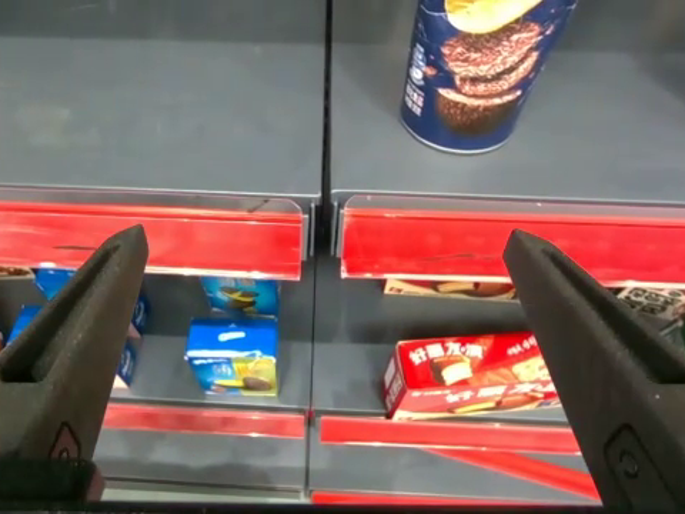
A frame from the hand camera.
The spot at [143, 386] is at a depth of 585 mm.
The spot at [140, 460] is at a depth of 668 mm.
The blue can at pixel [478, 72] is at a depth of 231 mm.
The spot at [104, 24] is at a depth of 325 mm.
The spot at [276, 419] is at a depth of 585 mm.
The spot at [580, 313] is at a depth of 99 mm.
